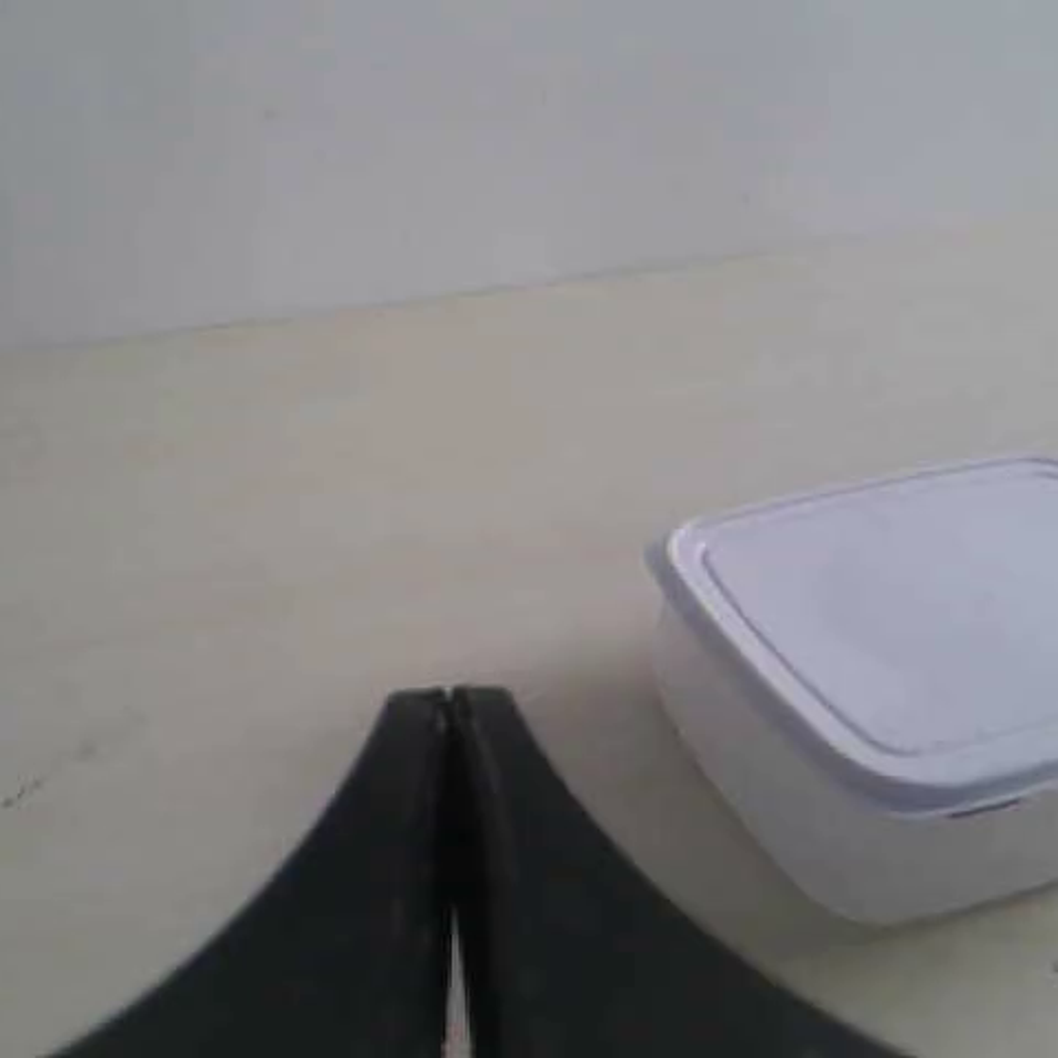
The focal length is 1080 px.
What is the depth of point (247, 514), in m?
0.504
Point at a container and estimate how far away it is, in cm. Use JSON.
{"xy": [915, 664], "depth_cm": 32.0}
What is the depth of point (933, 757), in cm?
28.9
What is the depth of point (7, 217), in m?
0.607
